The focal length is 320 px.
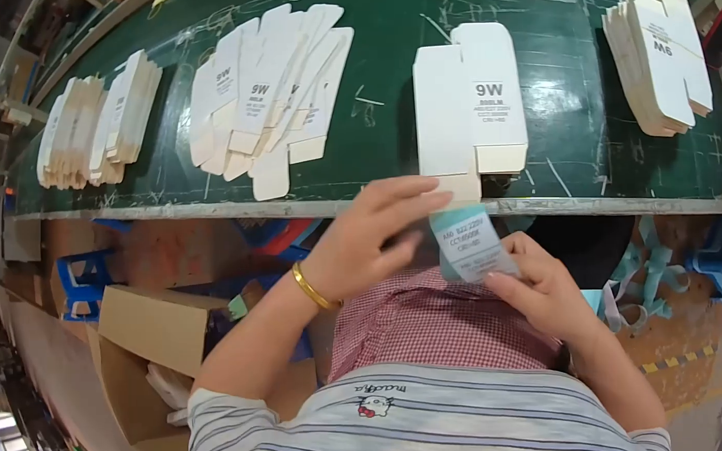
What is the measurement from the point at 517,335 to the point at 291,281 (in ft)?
0.781

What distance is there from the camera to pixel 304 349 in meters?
1.137

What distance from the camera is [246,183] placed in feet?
1.464

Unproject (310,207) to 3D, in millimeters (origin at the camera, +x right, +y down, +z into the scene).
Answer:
(-67, -23, 419)

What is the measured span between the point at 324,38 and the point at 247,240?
487 millimetres

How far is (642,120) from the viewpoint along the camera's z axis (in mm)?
277

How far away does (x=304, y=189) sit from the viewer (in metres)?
0.421

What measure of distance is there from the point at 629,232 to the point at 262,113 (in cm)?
64.2

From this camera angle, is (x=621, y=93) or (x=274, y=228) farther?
(x=274, y=228)

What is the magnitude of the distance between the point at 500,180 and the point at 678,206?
0.941 feet

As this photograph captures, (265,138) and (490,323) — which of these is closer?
(490,323)

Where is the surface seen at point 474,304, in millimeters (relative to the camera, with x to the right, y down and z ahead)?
(126, 91, 339)

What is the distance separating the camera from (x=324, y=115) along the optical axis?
42.0 cm

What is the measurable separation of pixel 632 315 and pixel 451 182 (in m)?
1.133

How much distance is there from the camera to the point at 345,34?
425 mm

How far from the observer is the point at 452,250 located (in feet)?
0.876

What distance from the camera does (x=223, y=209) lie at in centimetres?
45.2

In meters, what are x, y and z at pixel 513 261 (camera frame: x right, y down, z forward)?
(0.132, 0.032, 0.255)

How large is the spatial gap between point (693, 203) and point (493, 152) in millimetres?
345

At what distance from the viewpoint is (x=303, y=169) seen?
42.6cm
